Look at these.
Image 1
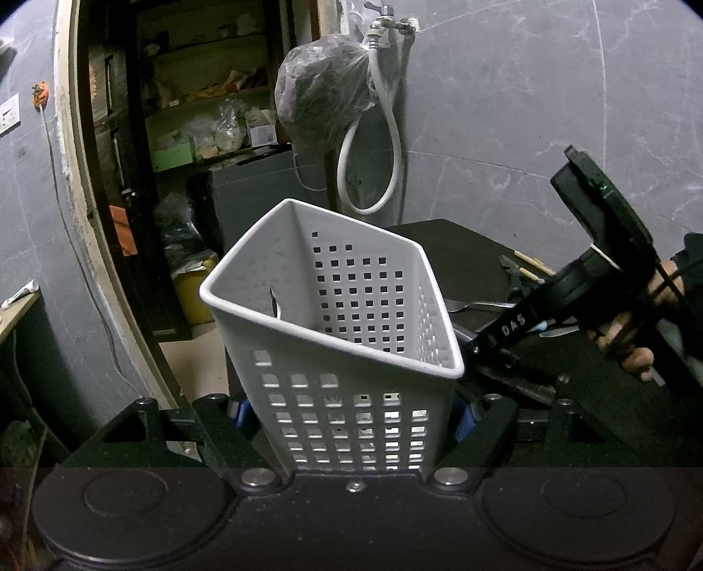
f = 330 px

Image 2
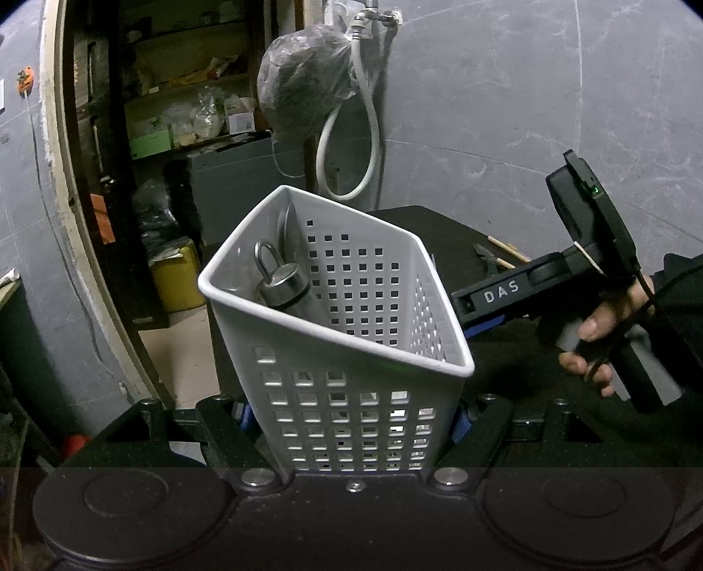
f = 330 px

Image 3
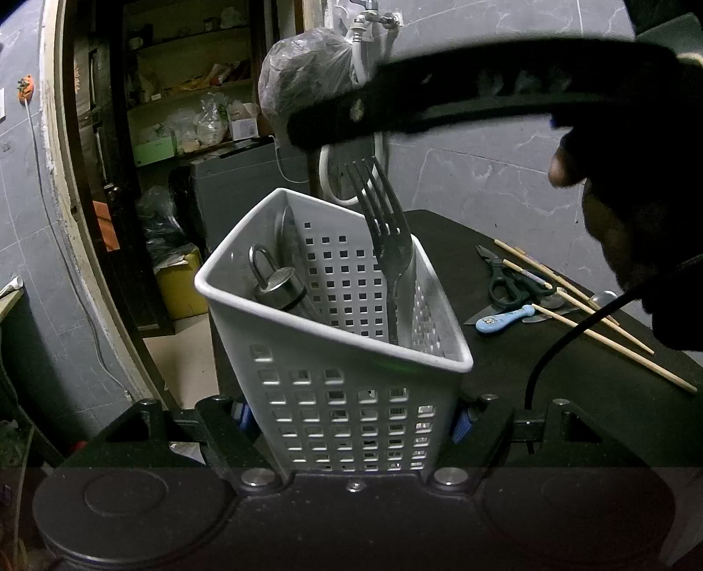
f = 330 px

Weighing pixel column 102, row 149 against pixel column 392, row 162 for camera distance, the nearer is pixel column 392, row 162.
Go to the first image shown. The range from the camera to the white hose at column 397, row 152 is 73.8 cm.
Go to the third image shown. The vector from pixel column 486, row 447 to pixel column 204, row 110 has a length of 215.2 cm.
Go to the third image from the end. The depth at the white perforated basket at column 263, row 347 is 9.7 cm.
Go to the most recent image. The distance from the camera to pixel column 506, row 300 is 37.2 cm.
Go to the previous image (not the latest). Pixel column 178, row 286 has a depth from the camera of 158.8 cm.
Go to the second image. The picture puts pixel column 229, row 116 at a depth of 162.5 cm.
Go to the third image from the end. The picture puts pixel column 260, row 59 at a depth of 152.9 cm.
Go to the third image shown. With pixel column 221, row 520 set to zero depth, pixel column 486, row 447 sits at 2.5 cm.
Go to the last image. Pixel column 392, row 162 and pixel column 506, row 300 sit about 55.4 cm from each other.
